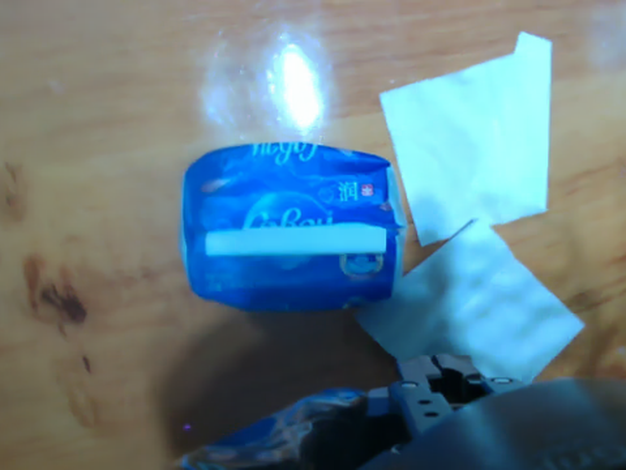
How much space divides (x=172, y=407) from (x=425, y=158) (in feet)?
0.858

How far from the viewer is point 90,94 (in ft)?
1.347

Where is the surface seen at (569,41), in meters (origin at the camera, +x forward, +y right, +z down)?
(0.427, 0.187, -0.141)

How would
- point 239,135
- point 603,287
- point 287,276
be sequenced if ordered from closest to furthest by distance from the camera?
1. point 287,276
2. point 239,135
3. point 603,287

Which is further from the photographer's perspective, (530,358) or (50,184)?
(530,358)

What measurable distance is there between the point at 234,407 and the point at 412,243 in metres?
0.181

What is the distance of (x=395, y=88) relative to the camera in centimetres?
42.3

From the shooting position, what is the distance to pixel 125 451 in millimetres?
443

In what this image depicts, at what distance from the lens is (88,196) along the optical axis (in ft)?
1.372

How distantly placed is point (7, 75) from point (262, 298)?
8.95 inches

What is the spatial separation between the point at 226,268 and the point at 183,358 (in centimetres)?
9.4

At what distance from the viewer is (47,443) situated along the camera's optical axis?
1.437ft

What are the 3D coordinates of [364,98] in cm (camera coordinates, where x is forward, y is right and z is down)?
(42.2, 3.7, -9.8)

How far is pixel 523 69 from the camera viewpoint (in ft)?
1.398

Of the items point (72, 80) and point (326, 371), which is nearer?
point (72, 80)

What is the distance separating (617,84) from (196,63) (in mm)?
307

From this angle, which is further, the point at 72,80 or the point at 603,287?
the point at 603,287

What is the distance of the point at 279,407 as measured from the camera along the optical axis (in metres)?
0.446

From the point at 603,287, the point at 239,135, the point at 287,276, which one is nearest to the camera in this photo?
the point at 287,276

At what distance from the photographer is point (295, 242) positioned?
38.7 centimetres

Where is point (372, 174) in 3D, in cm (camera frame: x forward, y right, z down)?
(39.4, 4.0, -4.1)

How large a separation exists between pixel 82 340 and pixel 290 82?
0.236 m

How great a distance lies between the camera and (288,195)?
39.1 cm
